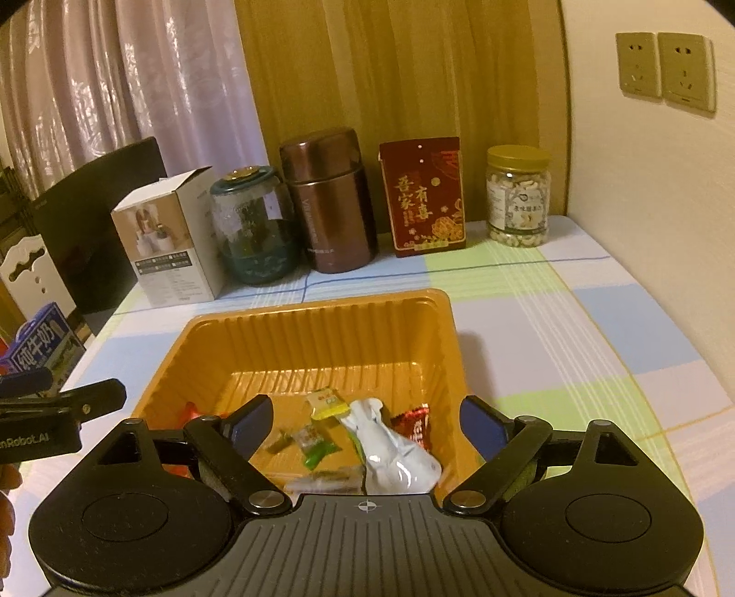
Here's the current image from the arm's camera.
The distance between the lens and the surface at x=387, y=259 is 498 millimeters.
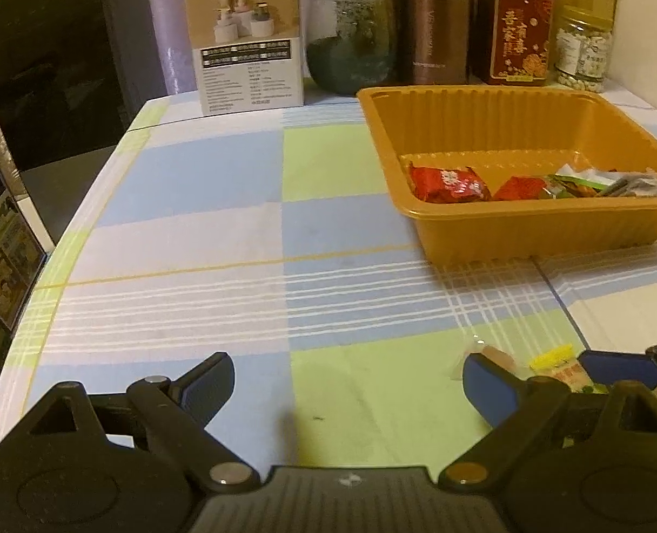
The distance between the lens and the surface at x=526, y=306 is 235 millimeters.
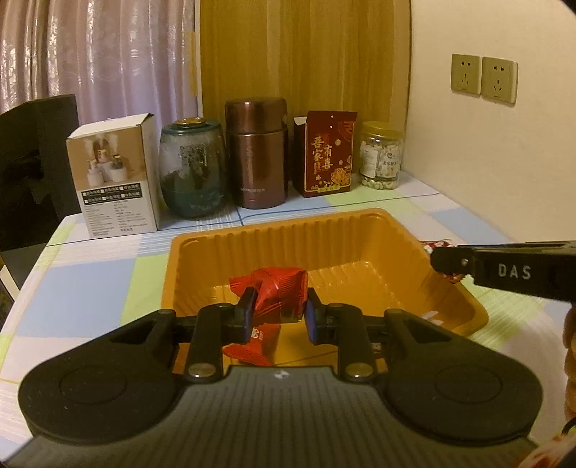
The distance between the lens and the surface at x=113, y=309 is 266 millimeters.
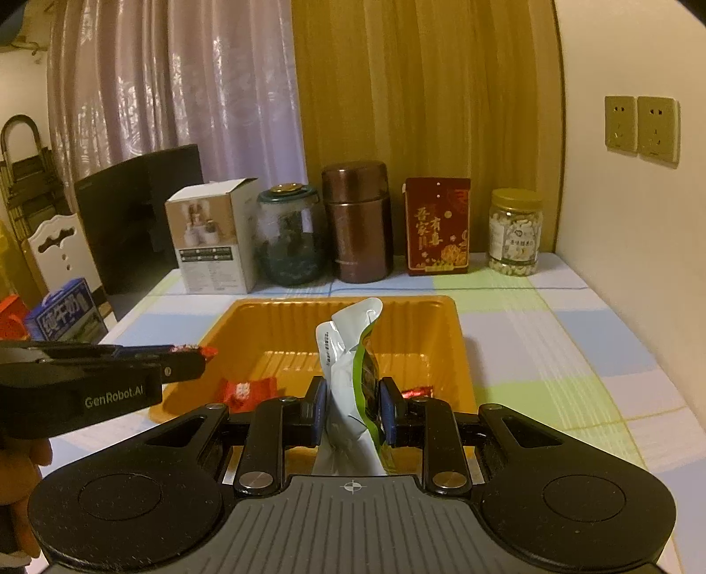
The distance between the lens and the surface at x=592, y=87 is 352 millimeters.
